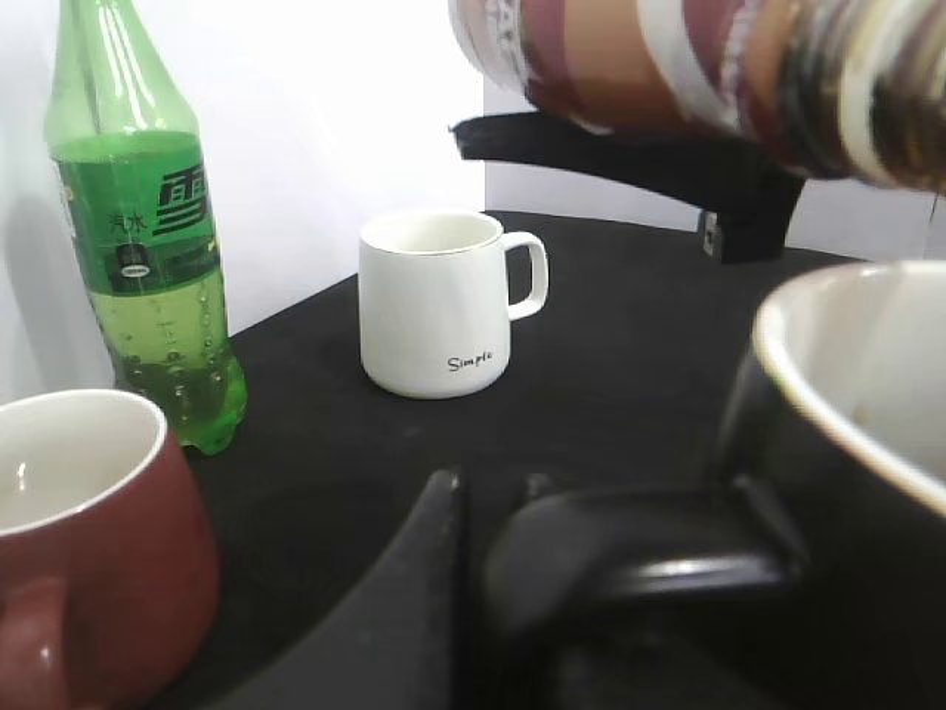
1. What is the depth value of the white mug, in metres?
Around 0.38 m.
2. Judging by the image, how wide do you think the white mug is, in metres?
Around 0.12 m.
